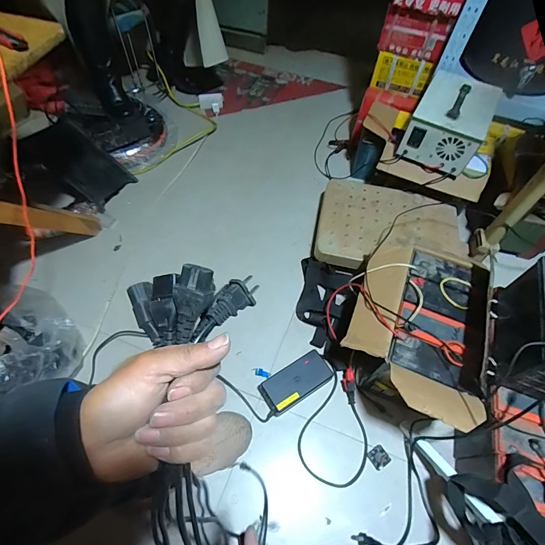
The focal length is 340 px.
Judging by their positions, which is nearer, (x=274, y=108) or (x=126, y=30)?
(x=126, y=30)

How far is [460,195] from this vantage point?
1007 millimetres

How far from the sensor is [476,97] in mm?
936

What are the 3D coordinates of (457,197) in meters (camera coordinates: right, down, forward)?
(0.549, -0.222, 1.015)

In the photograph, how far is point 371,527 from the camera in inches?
26.73

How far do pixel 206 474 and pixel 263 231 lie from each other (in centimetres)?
68.4

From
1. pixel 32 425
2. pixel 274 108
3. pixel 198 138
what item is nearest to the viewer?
pixel 32 425

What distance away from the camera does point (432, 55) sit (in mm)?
1039

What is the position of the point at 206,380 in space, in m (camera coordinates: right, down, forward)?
(-0.052, 0.085, 0.262)

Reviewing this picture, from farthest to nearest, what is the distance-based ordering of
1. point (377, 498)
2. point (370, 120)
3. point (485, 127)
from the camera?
point (370, 120) > point (485, 127) > point (377, 498)

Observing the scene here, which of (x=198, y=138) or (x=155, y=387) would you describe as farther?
(x=198, y=138)

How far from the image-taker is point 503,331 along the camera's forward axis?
2.408 ft

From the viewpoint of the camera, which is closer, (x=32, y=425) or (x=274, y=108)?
(x=32, y=425)

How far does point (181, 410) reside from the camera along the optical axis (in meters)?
0.246

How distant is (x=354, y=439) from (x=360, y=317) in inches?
11.23

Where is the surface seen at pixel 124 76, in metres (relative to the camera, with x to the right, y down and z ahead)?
(-0.615, -0.812, 1.397)

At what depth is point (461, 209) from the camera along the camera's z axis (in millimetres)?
1127

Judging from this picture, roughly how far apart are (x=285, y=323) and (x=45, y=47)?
75.8 centimetres

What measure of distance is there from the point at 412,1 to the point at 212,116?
30.38 inches

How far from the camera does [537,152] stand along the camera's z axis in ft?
2.927

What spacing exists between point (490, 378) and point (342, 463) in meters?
0.364

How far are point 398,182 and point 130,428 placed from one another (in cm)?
106.2

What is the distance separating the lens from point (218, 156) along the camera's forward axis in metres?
1.264
